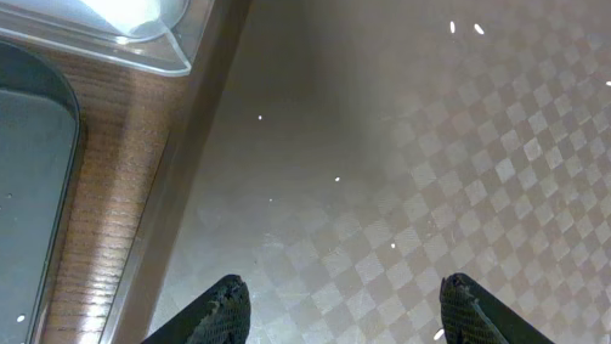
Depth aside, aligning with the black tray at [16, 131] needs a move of 0.125 m to the left and 0.014 m up.
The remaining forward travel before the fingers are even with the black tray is 0.068 m.
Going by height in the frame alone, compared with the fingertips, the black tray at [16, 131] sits higher.
